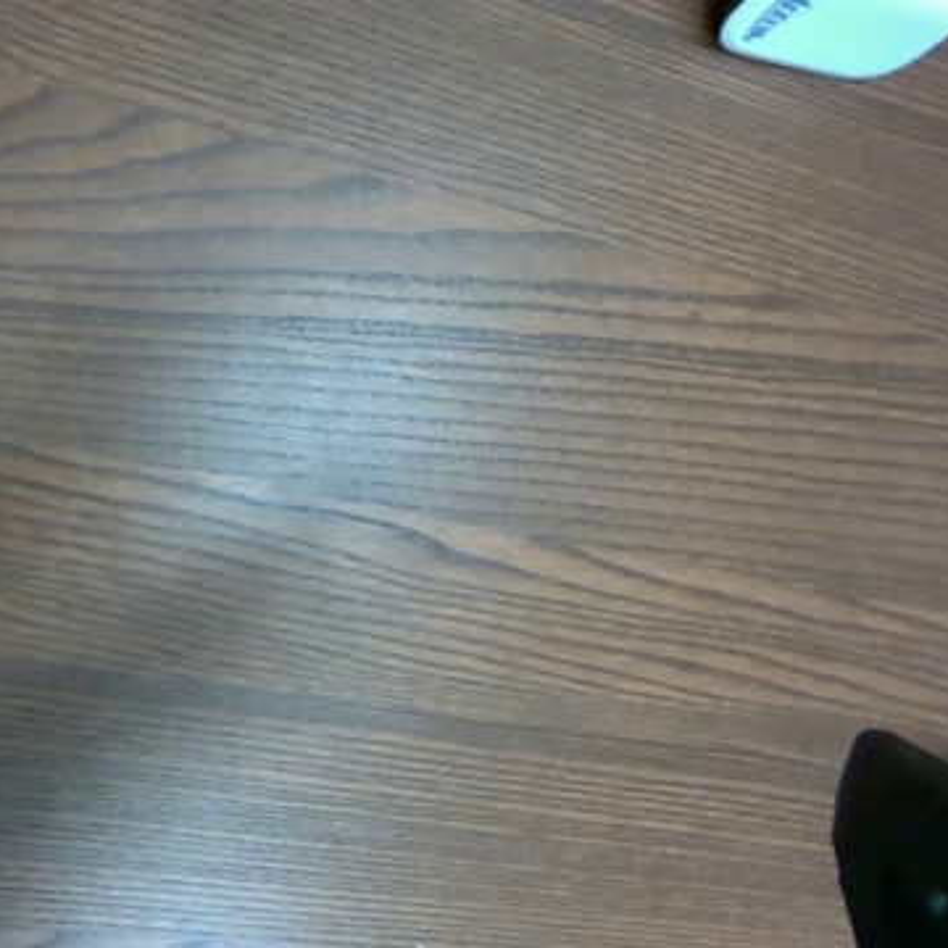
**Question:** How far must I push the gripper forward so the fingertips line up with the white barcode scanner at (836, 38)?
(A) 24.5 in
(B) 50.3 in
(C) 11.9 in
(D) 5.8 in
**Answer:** (C) 11.9 in

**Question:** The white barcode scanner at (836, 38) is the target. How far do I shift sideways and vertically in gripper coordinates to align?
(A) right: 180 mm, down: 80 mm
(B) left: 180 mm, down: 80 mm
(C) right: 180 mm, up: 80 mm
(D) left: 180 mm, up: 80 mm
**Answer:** (C) right: 180 mm, up: 80 mm

